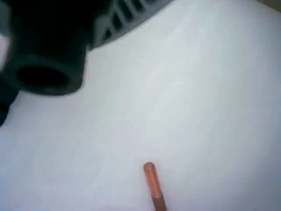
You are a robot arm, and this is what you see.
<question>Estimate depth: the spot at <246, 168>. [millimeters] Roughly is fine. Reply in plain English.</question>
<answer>The spot at <246, 168> has a depth from the camera of 247 mm.</answer>
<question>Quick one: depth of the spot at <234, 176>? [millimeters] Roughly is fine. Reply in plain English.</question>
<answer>Looking through the camera, the spot at <234, 176> is about 245 mm away.</answer>
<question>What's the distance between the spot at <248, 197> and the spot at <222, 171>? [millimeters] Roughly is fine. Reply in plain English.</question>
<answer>Measured point to point, the spot at <248, 197> and the spot at <222, 171> are 37 mm apart.</answer>
